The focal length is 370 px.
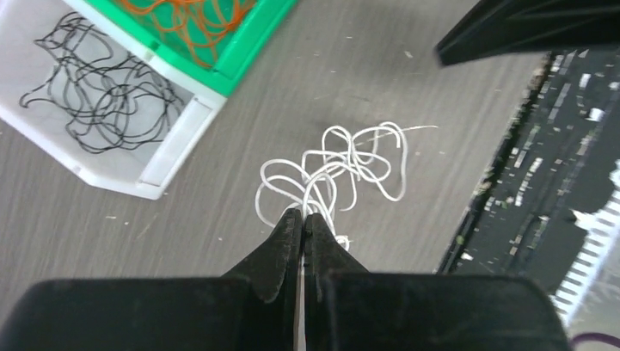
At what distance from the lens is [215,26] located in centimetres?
34.5

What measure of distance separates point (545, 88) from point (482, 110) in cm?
6.0

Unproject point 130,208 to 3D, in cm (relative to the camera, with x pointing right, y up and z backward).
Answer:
(-19.0, -3.5, -38.9)

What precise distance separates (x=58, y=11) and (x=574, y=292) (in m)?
0.549

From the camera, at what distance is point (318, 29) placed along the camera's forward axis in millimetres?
349

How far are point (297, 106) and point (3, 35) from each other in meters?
0.251

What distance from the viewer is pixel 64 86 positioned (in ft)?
1.149

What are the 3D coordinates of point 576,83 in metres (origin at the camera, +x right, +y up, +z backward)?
(0.247, 0.086, -0.342)

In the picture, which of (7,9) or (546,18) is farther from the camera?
(7,9)

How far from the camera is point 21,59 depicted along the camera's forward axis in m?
0.318

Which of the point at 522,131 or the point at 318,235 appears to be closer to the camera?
the point at 318,235

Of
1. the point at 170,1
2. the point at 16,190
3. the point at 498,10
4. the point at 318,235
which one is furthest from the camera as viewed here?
the point at 16,190

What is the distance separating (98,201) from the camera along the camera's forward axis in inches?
15.34

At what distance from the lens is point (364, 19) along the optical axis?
345mm

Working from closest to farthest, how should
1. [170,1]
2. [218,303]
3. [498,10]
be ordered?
1. [218,303]
2. [498,10]
3. [170,1]

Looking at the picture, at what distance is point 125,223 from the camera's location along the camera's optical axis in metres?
0.392

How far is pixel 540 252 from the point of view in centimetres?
36.7

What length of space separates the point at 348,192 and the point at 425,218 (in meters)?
0.081

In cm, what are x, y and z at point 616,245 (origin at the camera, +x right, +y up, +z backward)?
(29.8, -6.8, -36.1)

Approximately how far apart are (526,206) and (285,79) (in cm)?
26.6

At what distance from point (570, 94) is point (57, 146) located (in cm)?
45.7

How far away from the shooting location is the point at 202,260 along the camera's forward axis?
15.49 inches

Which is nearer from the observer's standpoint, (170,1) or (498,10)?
(498,10)
